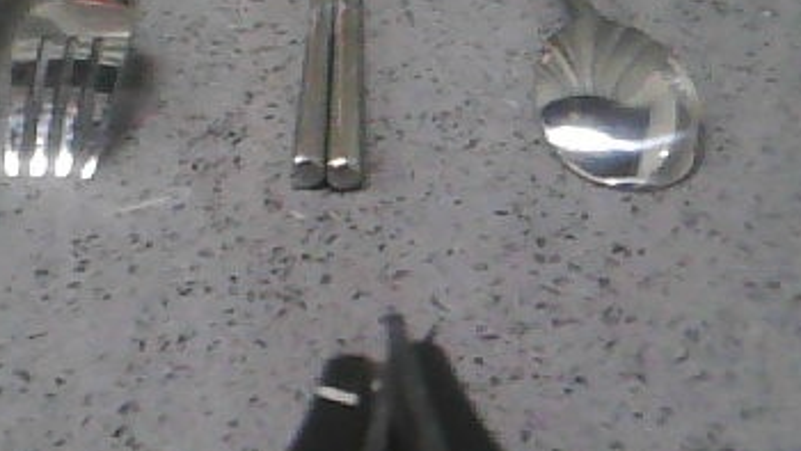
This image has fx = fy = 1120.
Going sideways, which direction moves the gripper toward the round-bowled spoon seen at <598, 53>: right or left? right
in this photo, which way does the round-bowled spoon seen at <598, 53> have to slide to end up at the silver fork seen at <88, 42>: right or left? left
